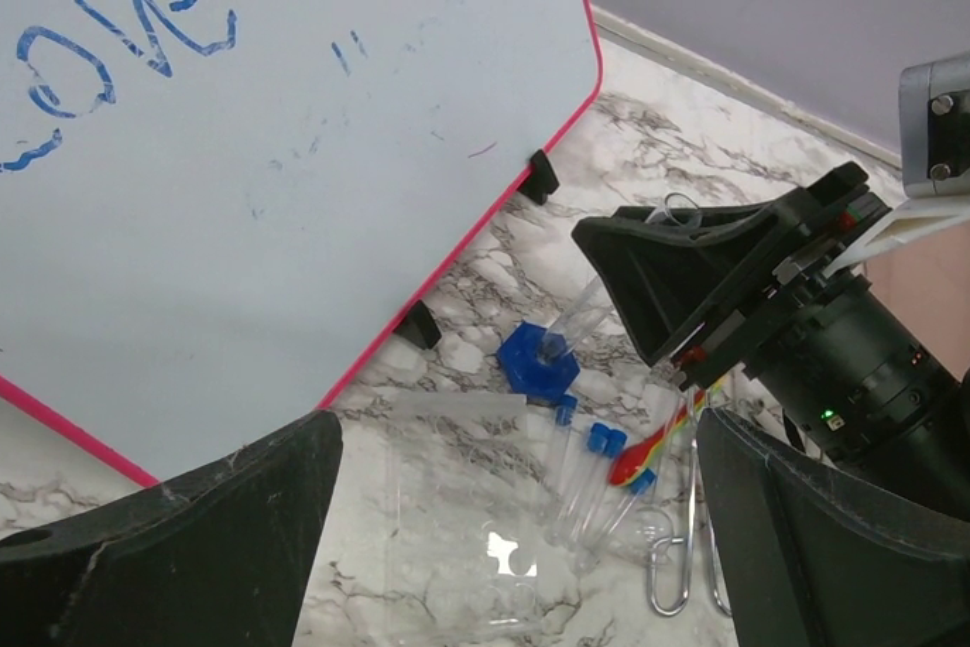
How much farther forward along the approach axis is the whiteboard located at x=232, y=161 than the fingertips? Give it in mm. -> Roughly 154 mm.
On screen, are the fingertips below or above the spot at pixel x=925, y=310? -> Below.
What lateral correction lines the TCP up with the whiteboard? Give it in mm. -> 133 mm to the left.
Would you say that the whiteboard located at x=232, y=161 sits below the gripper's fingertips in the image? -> No.
